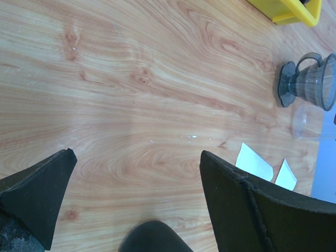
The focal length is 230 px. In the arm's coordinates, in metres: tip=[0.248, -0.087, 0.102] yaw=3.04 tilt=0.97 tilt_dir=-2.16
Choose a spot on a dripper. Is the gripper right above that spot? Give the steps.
Dripper: pixel (314, 83)
Spot straight below the gripper: (79, 138)
Offset right in the picture: about 0.414 m
Offset up in the picture: about 0.084 m
Picture right, in the arm's axes = (cos(yaw), sin(yaw)) = (cos(3.04), sin(3.04)) = (-0.995, 0.101)
Picture up, in the arm's axes = (-sin(yaw), cos(yaw)) = (-0.101, -0.995)
Move = offset right * picture right + offset up * picture up = 0.414 * (-0.995, 0.101) + 0.084 * (-0.101, -0.995) = (-0.420, -0.042) m
New position = tip + move = (0.248, -0.087) + (-0.420, -0.042) = (-0.172, -0.129) m
Distance to move = sqrt((-0.420)^2 + (-0.042)^2) = 0.422 m
Lined up (within 0.02 m)? 0.422 >= 0.02, so no
